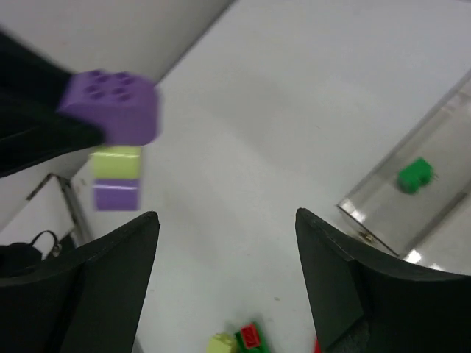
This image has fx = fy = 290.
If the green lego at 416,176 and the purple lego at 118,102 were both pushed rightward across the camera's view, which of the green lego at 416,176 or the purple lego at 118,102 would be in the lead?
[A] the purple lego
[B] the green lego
[B] the green lego
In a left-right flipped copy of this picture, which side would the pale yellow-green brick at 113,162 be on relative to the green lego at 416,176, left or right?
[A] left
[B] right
[B] right
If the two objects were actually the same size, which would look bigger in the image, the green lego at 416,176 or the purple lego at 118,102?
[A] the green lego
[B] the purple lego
[B] the purple lego
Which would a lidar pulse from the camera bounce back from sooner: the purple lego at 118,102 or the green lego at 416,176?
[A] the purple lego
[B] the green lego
[A] the purple lego
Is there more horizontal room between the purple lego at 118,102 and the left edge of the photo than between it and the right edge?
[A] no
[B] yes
[A] no
